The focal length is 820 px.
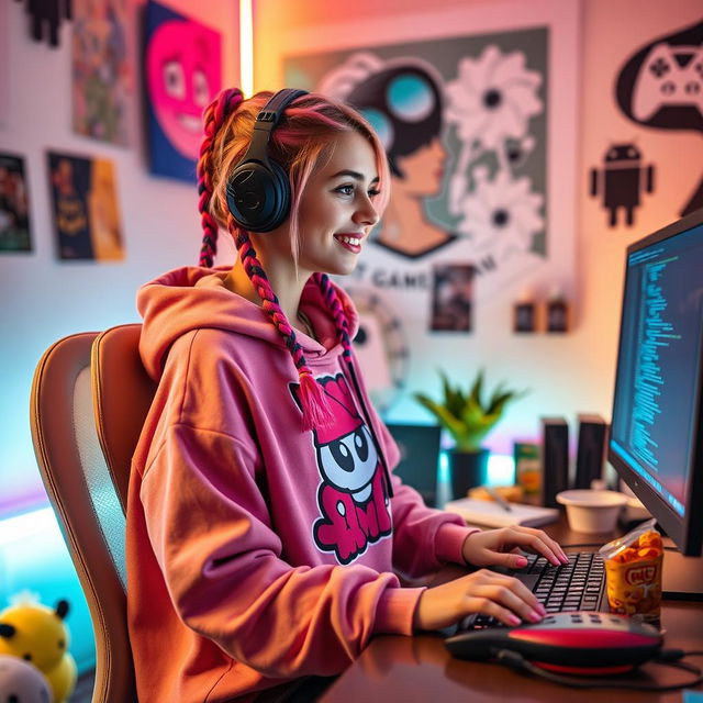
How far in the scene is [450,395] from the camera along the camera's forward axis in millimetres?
2520

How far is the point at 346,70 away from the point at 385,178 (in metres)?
1.70

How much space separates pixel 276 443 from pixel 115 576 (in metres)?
0.26

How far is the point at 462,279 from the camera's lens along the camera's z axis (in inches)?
107

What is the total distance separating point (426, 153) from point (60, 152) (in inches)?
46.7

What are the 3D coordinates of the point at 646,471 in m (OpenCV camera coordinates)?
(0.37, 0.15, 1.04)

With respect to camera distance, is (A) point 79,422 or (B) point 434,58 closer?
(A) point 79,422

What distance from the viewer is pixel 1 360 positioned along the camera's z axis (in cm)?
197

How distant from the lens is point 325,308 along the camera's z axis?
1336 mm

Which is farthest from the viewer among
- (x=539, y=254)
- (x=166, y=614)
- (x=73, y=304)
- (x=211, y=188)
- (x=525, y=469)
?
(x=539, y=254)

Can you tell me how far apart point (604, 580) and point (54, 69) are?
1809mm

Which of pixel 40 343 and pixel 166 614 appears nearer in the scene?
pixel 166 614

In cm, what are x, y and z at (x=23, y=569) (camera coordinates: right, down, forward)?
(-80, 53, 201)

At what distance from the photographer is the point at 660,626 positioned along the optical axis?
88 cm

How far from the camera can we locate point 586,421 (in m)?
1.66

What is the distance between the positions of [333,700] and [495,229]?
7.05 ft

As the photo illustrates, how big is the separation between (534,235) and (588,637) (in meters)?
2.02

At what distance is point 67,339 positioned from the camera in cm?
109

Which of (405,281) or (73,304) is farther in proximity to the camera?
(405,281)

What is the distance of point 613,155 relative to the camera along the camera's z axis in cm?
251

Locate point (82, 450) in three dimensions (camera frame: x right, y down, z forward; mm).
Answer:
(-338, 125, 1035)

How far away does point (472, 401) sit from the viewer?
8.11 feet

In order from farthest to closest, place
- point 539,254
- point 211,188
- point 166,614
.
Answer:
point 539,254 > point 211,188 > point 166,614
